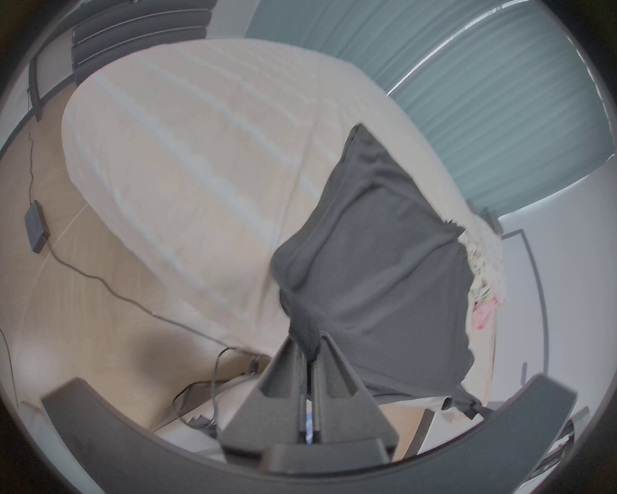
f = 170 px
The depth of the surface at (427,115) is 100.8cm.
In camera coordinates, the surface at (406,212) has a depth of 24.6cm.
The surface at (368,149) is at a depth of 24.8cm.
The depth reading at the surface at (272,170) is 15.7cm.
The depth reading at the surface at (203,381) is 35.1cm.
